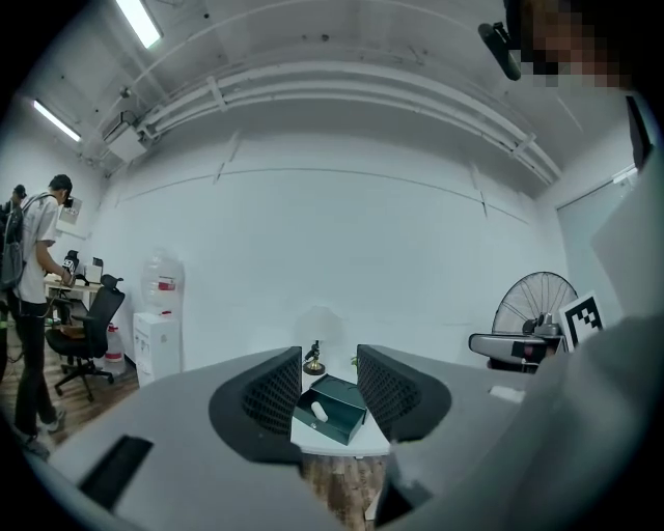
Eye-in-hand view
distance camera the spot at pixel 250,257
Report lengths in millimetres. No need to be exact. 1043
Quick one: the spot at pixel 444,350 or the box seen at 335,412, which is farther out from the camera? spot at pixel 444,350
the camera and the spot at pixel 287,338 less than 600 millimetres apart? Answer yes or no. no
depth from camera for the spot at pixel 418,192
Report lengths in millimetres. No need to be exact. 1169
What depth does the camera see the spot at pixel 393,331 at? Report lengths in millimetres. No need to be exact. 947
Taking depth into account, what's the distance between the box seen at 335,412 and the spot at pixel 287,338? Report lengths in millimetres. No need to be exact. 561
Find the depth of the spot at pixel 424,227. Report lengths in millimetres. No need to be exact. 1103
